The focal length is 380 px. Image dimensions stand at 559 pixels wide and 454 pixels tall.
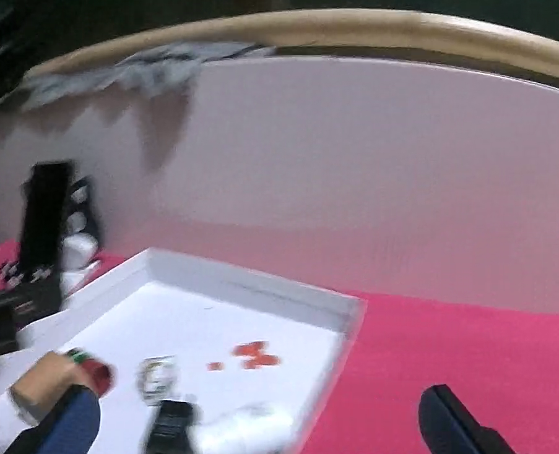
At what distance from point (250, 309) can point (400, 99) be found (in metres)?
0.260

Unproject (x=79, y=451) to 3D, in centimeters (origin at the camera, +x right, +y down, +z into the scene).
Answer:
(-5.5, 6.1, 8.1)

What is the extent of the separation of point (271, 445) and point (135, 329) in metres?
0.203

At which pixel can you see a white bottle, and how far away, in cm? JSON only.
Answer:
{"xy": [241, 435], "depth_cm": 20.5}

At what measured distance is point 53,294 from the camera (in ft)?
0.549

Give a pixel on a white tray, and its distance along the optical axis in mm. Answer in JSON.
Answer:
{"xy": [251, 283], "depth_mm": 382}

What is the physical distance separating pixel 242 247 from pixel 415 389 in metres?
0.252

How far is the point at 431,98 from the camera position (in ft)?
1.106

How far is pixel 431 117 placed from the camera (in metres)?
0.344

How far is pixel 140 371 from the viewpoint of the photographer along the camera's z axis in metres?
0.275

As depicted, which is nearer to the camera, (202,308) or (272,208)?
(202,308)

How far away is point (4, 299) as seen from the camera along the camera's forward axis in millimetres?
130

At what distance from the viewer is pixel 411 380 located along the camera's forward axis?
11.42 inches

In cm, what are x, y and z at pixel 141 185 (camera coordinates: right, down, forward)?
(-17.0, -5.5, 45.1)

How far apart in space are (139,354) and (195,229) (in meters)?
0.178

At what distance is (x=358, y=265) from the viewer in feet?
1.361

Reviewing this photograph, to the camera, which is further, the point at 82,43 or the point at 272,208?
the point at 82,43

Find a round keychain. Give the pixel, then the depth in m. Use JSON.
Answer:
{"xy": [157, 376], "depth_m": 0.271}

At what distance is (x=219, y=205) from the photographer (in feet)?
1.424

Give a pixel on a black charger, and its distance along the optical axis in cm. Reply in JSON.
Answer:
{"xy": [169, 429], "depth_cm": 21.7}

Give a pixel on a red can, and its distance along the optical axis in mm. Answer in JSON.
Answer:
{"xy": [93, 371], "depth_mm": 256}

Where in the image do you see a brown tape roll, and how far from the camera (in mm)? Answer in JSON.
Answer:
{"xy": [43, 382], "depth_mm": 216}

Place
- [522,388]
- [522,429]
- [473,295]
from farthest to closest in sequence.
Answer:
[473,295] > [522,388] > [522,429]
